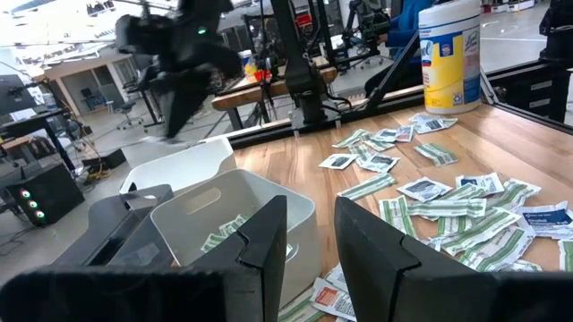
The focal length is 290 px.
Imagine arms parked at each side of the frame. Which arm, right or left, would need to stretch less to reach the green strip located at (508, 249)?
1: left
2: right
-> 2: right
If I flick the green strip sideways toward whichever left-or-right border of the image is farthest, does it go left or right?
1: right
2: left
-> 2: left
